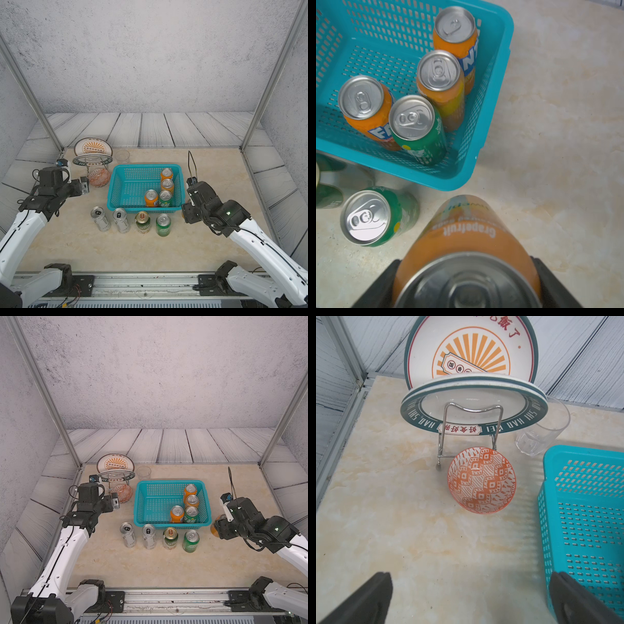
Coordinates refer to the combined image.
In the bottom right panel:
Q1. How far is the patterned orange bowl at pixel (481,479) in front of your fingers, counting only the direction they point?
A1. ~0.234 m

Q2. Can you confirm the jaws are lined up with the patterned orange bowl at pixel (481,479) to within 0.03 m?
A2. nope

